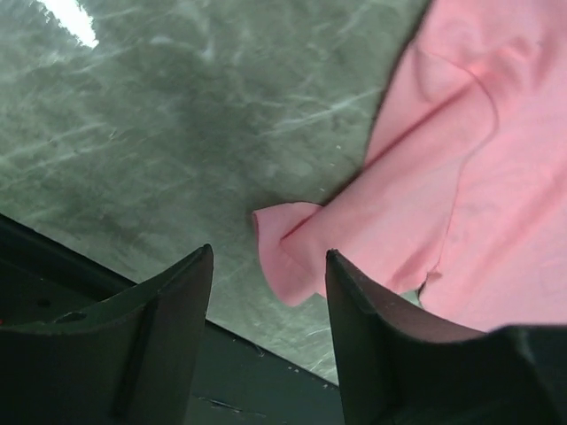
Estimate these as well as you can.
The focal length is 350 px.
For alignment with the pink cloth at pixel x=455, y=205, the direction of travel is right.
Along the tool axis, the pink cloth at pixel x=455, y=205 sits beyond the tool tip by 8 cm.
